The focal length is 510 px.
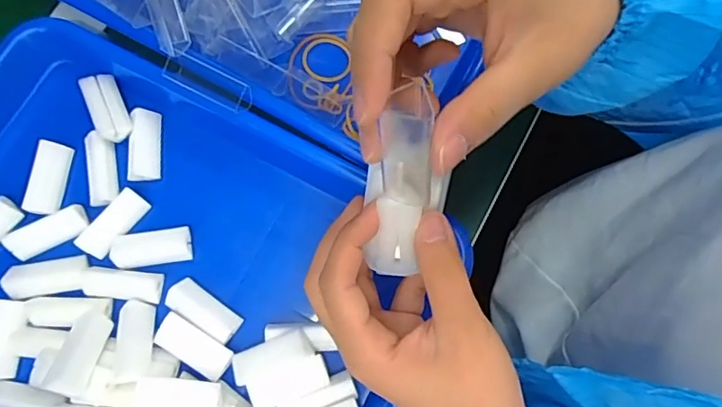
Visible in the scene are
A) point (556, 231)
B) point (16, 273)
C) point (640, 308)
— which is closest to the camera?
point (640, 308)

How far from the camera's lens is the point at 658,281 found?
270 mm

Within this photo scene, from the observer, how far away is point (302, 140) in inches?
12.62

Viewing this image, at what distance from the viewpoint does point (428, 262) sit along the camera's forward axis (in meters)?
0.225

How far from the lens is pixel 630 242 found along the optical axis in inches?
12.58

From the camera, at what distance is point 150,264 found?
321 mm

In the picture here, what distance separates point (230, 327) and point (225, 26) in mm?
196

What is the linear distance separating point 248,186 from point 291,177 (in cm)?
2.9

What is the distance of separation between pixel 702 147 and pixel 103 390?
0.352m

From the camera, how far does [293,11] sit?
1.146ft

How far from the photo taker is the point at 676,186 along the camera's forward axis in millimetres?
288

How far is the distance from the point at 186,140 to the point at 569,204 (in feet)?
0.891

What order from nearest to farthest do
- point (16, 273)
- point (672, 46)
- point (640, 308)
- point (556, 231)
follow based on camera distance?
point (672, 46) < point (640, 308) < point (16, 273) < point (556, 231)

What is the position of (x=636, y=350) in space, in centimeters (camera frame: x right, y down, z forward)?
(13.9, 7.4, 25.9)

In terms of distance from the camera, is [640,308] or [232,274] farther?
[232,274]

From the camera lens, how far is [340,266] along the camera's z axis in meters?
0.222

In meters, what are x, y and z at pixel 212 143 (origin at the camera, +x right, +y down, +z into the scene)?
(-0.100, -0.040, 0.345)

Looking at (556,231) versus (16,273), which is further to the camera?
(556,231)

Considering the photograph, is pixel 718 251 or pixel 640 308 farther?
pixel 640 308

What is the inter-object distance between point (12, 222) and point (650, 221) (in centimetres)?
39.0

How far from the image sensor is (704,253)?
0.242 m

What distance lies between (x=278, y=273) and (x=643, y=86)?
22.6 cm

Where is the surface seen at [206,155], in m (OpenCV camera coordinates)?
(-0.104, -0.032, 0.344)
